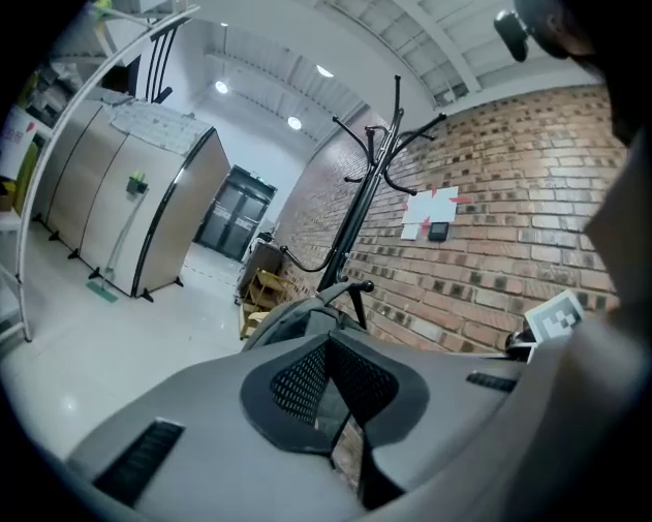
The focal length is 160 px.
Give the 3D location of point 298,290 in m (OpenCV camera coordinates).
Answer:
(-0.276, 0.298, 1.517)

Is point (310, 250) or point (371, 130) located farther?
point (310, 250)

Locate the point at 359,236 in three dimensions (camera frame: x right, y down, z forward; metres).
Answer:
(0.238, -0.179, 1.100)

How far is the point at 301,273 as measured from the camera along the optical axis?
5.368 ft

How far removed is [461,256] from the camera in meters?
0.493

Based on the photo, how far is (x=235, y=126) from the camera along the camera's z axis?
3655 millimetres

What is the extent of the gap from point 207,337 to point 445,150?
2.294 m

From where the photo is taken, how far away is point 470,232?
48.6 centimetres

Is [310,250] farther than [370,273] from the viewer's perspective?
Yes

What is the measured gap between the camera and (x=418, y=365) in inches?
2.40

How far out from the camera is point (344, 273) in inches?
41.86

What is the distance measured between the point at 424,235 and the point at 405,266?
176mm

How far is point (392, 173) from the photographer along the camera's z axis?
104.5 centimetres

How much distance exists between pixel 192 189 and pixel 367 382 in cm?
191.0

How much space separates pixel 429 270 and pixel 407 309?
0.626ft

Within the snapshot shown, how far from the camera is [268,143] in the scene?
4.270m

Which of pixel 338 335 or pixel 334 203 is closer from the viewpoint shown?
pixel 338 335

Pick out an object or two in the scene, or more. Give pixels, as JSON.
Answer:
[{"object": "bag", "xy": [288, 317]}]
